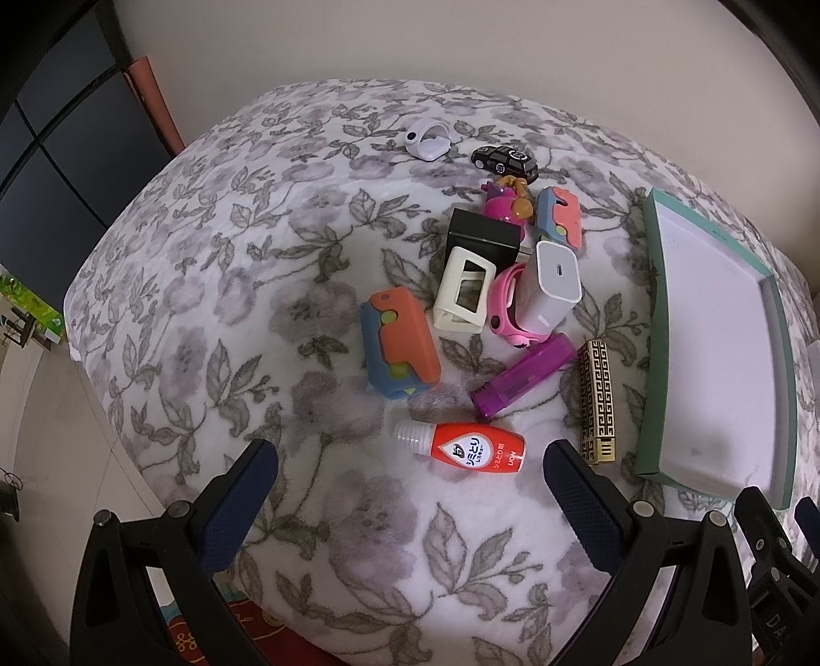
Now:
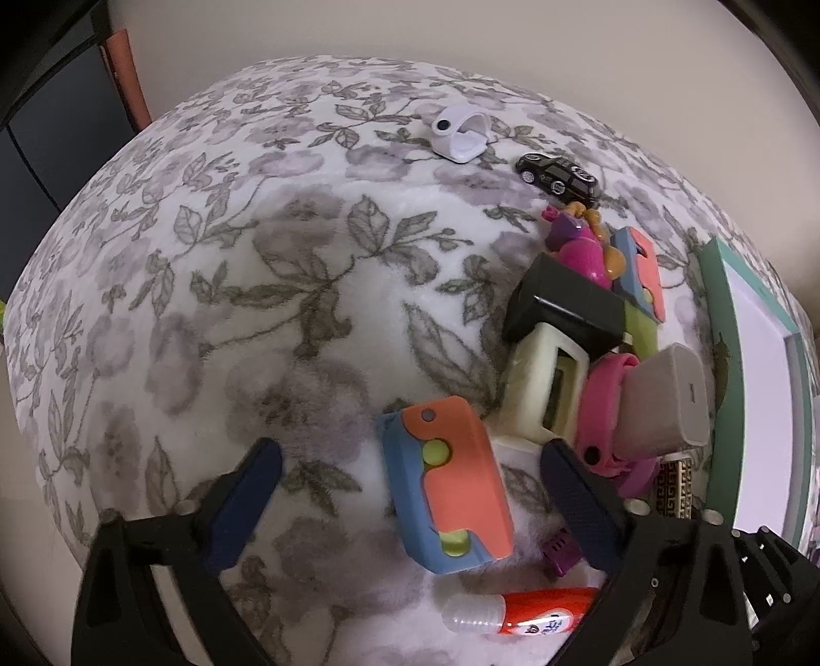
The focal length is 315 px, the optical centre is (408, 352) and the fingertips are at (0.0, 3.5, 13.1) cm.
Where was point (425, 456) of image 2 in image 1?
[382, 319]
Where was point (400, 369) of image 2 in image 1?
[377, 284]
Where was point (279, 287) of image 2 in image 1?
[306, 246]
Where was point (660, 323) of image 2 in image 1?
[579, 251]
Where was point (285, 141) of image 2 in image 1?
[306, 156]
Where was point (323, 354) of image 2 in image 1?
[331, 279]
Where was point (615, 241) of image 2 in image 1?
[538, 197]
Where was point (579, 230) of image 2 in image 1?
[502, 192]
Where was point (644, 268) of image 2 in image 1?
[560, 212]
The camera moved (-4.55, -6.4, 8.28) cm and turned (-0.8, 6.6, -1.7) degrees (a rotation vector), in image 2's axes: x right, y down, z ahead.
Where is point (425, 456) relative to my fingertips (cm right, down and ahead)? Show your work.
In image 1: (382, 319)
Lens distortion: small
Corrected for the turn = (382, 319) rotated by (0.8, -6.6, 1.7) degrees = (346, 313)
Shift in y = 313 − 456 = -143 px
Pixels from centre = 313 − 352 = -39 px
Depth = (focal length × move down − pixels from centre × move ahead) / shift = (315 × (-6.4) − (-39) × 8.28) / (-143) = (-2016 − (-322.92)) / (-143) = -1693.08 / (-143) = 11.8 cm
Right of the camera ≈ 0.7 cm
Down from the camera ≈ 4.1 cm
Offset = (right, down, depth) − fingertips = (0.7, 4.1, 11.8) − (0.0, 3.5, 13.1) = (0.7, 0.6, -1.3) cm
Would the fingertips close on that exact spot? yes
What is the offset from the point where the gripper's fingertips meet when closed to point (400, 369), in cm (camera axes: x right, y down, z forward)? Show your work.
In image 1: (377, 284)
Lens distortion: small
Corrected for the turn = (377, 284) rotated by (0.8, -6.6, 1.7) degrees = (342, 277)
Shift in y = 277 − 369 = -92 px
Pixels from centre = 277 − 352 = -75 px
Depth = (focal length × move down − pixels from centre × move ahead) / shift = (315 × (-6.4) − (-75) × 8.28) / (-92) = (-2016 − (-621)) / (-92) = -1395 / (-92) = 15.2 cm
Right of the camera = (x − centre x) × depth / focal length = (400 − 408) × 15.2 / 315 = -0.4 cm
Down from the camera = (y − centre y) × depth / focal length = (369 − 352) × 15.2 / 315 = 0.8 cm
Offset = (right, down, depth) − fingertips = (-0.4, 0.8, 15.2) − (0.0, 3.5, 13.1) = (-0.4, -2.7, 2.1) cm
Would the fingertips close on that exact spot? no
